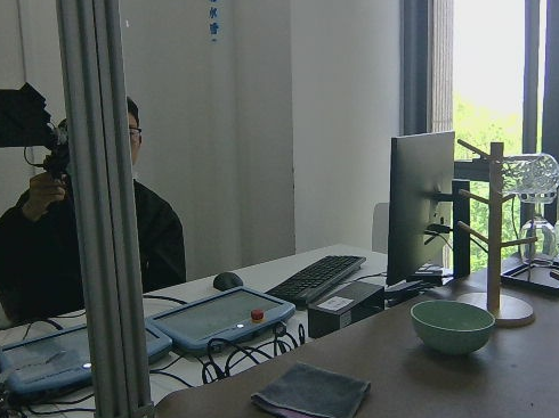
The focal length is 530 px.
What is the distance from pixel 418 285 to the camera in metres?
1.223

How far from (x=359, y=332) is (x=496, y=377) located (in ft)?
0.761

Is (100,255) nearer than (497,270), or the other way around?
(100,255)

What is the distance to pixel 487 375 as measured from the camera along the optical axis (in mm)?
737

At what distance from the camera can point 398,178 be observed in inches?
41.79

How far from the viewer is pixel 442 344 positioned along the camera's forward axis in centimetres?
79.9

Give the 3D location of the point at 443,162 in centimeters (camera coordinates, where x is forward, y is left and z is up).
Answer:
(119.4, -37.2, 10.6)

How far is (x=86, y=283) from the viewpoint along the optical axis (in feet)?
2.023

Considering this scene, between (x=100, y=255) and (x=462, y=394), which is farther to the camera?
(x=462, y=394)

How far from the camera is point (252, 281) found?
4.608ft

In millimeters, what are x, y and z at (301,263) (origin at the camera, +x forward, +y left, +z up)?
(1576, -66, -162)

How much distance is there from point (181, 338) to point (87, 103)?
0.600 metres

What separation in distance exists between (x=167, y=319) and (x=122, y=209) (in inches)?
23.88

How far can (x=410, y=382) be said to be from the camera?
727mm

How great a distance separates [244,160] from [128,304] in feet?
5.666

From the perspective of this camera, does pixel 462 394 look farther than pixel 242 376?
No

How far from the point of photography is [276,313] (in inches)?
45.37

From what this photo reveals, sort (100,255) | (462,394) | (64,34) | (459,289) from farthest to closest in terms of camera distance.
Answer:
(459,289) > (462,394) > (100,255) > (64,34)

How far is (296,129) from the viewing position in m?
2.125

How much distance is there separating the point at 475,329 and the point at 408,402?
0.753 feet

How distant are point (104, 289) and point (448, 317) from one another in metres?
0.557

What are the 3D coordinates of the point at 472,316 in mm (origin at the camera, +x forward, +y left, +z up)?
(841, -308, -171)

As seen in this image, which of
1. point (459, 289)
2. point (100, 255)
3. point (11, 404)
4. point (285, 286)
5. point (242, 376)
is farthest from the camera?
point (285, 286)
